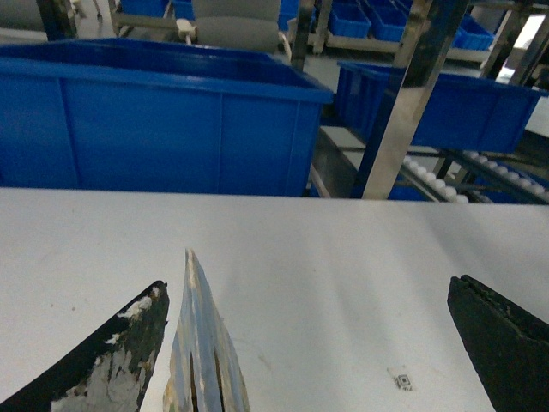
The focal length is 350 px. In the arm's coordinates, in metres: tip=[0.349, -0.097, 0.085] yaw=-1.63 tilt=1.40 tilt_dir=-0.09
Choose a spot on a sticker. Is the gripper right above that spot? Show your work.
Sticker: at (401, 378)
Spot straight below the gripper: below the image
Error right in the image ~ 0.115 m
Error up in the image ~ 0.065 m
Image right, in the arm's axes = (cos(yaw), sin(yaw)) = (cos(-1.63), sin(-1.63)) = (-0.059, -0.998)
Image up, in the arm's axes = (-sin(yaw), cos(yaw)) = (0.998, -0.059)
Move = error right * image right + error up * image up = 0.115 * (-0.059, -0.998) + 0.065 * (0.998, -0.059) = (0.058, -0.119) m
Target = tip + move = (0.349, -0.097) + (0.058, -0.119) = (0.407, -0.216) m
Distance to move = sqrt(0.058**2 + (-0.119)**2) = 0.132 m
Lined up (within 0.02 m)? 0.132 >= 0.02, so no
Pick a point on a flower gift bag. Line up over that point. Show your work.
Flower gift bag: at (202, 352)
Spot straight below the gripper: below the image
Error right in the image ~ -0.034 m
Error up in the image ~ 0.009 m
Image right, in the arm's axes = (cos(yaw), sin(yaw)) = (cos(-1.63), sin(-1.63)) = (-0.059, -0.998)
Image up, in the arm's axes = (-sin(yaw), cos(yaw)) = (0.998, -0.059)
Move = error right * image right + error up * image up = -0.034 * (-0.059, -0.998) + 0.009 * (0.998, -0.059) = (0.011, 0.033) m
Target = tip + move = (0.349, -0.097) + (0.011, 0.033) = (0.360, -0.064) m
Distance to move = sqrt(0.011**2 + 0.033**2) = 0.035 m
Lined up before moving (within 0.02 m)? 0.035 >= 0.02, so no
